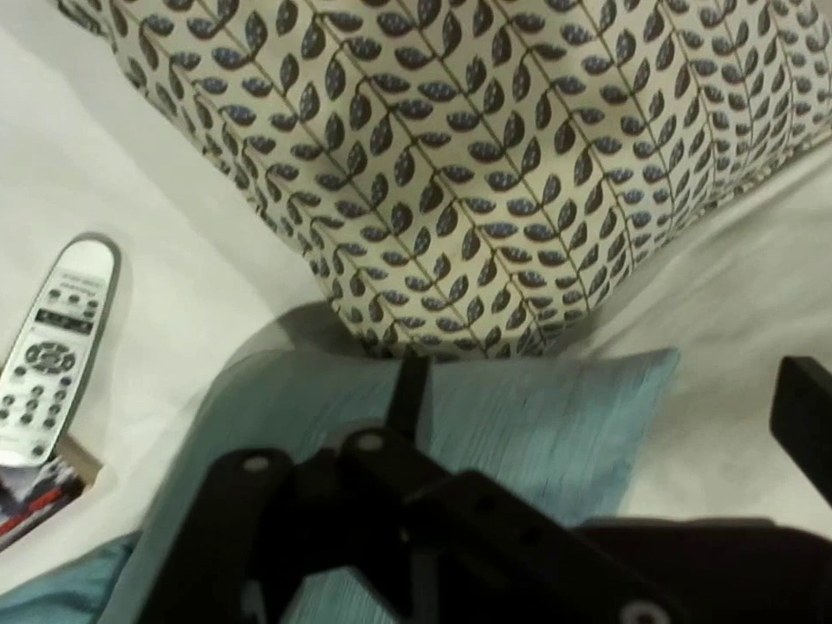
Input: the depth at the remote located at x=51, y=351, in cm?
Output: 45.4 cm
